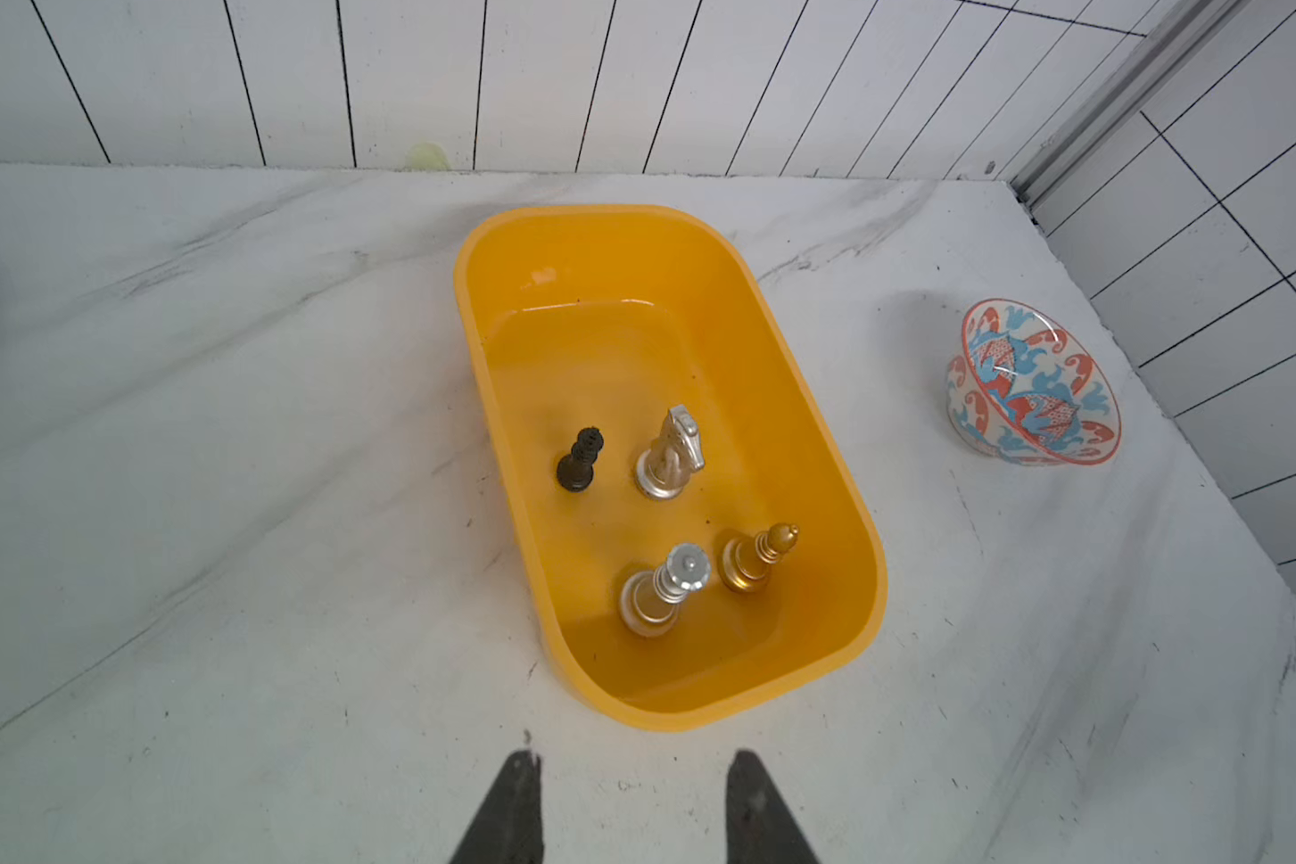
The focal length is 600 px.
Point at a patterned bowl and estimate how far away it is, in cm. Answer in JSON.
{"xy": [1003, 415], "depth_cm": 36.3}
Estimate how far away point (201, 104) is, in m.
0.34
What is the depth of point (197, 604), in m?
0.24
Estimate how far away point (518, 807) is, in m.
0.08
